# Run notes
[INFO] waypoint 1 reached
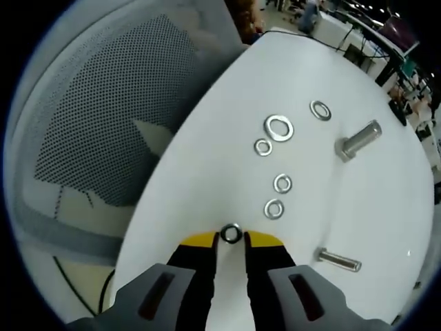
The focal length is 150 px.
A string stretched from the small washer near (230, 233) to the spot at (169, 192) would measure 7.1cm.
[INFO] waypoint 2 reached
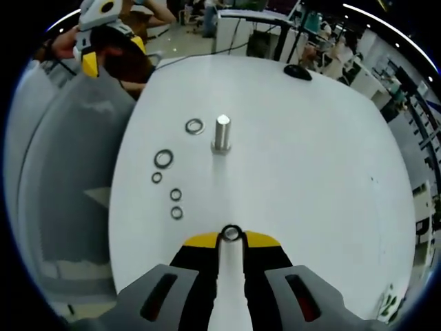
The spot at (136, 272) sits 14.4cm from the camera.
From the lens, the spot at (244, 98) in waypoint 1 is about 16.9cm away.
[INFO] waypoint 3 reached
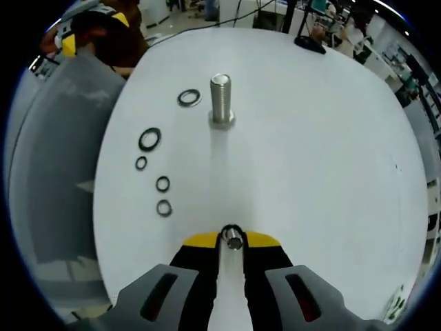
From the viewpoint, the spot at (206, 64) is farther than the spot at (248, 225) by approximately 8.1cm.
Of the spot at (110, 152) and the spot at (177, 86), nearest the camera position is the spot at (110, 152).
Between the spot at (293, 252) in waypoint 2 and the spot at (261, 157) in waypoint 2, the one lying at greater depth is the spot at (261, 157) in waypoint 2.
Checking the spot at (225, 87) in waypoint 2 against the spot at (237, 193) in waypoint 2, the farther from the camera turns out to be the spot at (225, 87) in waypoint 2.
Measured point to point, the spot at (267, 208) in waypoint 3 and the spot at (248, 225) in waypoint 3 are 2.7cm apart.
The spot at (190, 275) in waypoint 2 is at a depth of 5.2cm.
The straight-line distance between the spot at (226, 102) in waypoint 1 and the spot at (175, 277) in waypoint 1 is 17.6cm.
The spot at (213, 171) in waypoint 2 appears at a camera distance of 22.0cm.
